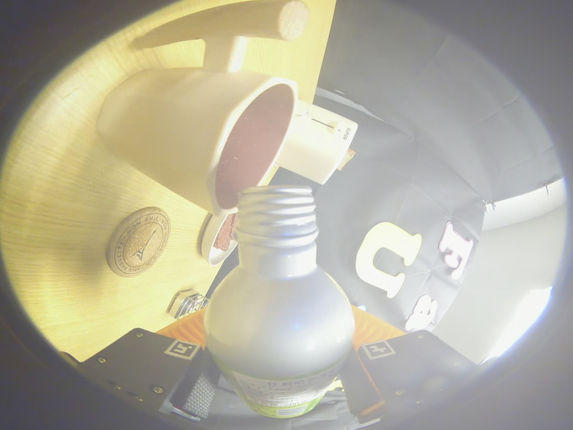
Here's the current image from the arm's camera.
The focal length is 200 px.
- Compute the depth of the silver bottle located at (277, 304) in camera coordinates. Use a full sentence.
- In camera coordinates, the silver bottle located at (277, 304) has a depth of 2.7 inches.
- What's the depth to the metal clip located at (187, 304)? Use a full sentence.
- From the lens, the metal clip located at (187, 304) is about 12.3 inches away.
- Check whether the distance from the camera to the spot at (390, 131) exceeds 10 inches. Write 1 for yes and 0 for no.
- 1
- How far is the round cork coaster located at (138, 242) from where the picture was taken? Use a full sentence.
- The estimated depth of the round cork coaster located at (138, 242) from the camera is 5.9 inches.
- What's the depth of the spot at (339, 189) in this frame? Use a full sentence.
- By my estimate, the spot at (339, 189) is 29.6 inches from the camera.
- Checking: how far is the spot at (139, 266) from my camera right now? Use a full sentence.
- From where the picture was taken, the spot at (139, 266) is about 6.4 inches away.
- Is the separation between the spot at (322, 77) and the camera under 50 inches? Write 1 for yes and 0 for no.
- 1
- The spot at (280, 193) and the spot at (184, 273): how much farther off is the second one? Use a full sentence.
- The spot at (184, 273) is more remote from the camera than the spot at (280, 193) by 9.6 inches.
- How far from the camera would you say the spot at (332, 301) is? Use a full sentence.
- By my estimate, the spot at (332, 301) is 3.0 inches from the camera.
